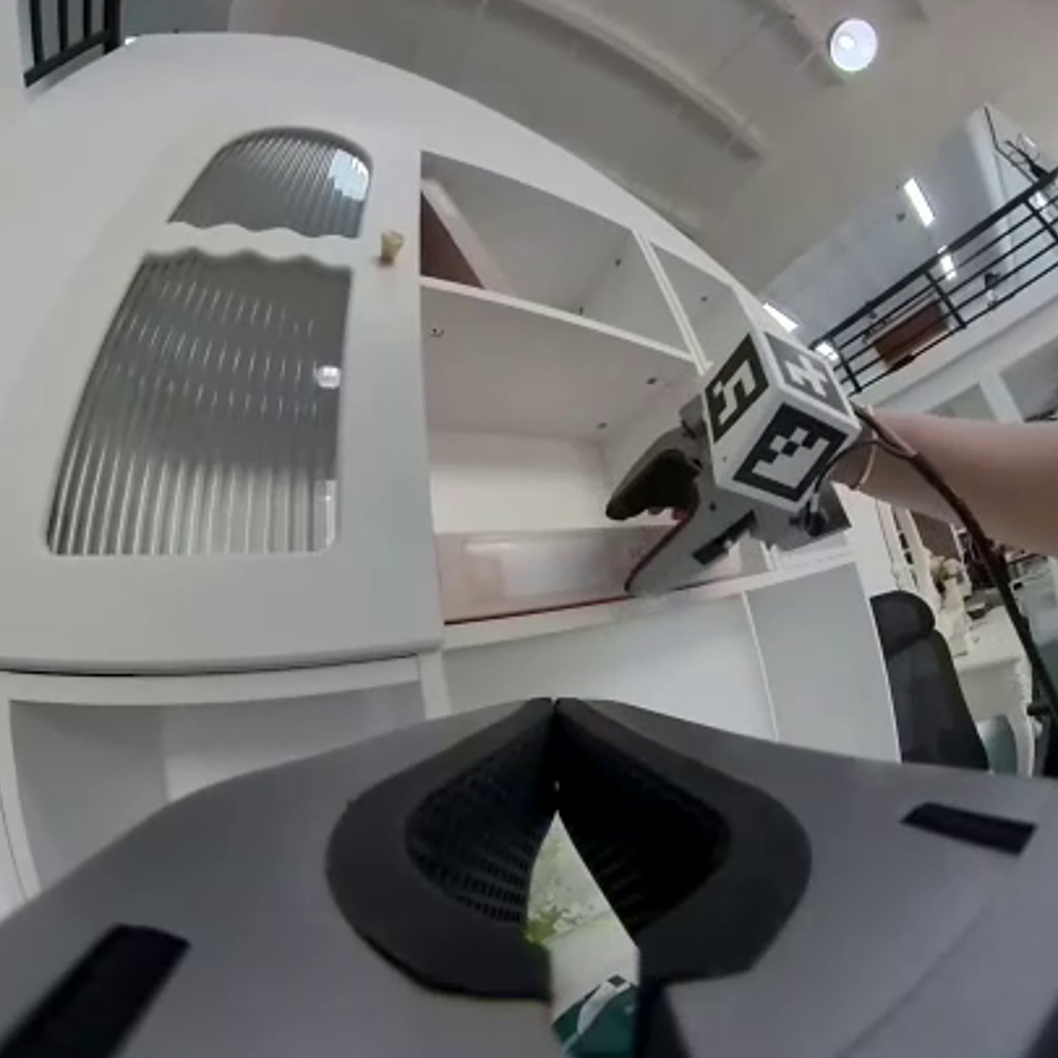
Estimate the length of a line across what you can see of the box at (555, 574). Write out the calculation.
Physical span: about 5.3 cm
Edge pixels: (553, 531), (557, 607)
Apparent span = sqrt((557 - 553)^2 + (607 - 531)^2) = 76 px
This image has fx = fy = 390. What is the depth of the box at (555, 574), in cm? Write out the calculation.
Depth = focal length * physical span / apparent span = 390 * 5.3 / 76 = 27.2 cm
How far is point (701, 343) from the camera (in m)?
0.799
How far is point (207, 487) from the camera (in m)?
0.176
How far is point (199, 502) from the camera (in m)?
0.171
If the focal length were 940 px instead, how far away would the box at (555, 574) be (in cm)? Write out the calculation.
Depth = focal length * physical span / apparent span = 940 * 5.3 / 76 = 65.6 cm
